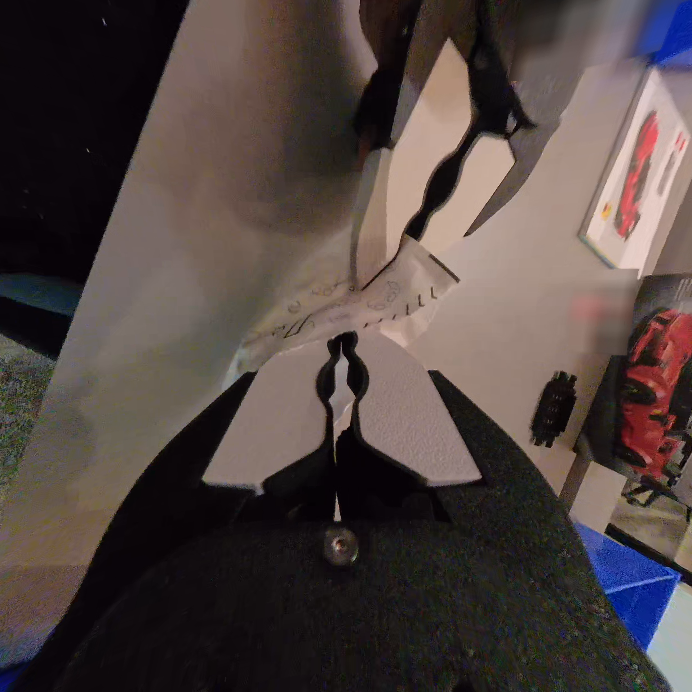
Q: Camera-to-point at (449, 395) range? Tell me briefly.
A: That's 85 millimetres.
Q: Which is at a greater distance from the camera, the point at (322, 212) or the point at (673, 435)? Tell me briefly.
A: I think the point at (673, 435).
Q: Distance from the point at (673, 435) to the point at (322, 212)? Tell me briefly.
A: Straight line: 444 millimetres.
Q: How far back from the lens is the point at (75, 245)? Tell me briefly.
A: It's about 185 millimetres away.
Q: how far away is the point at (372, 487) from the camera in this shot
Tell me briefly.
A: 73 millimetres or so.
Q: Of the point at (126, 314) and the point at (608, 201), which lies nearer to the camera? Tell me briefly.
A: Looks like the point at (126, 314).
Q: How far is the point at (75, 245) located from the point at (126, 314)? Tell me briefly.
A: Roughly 68 millimetres.
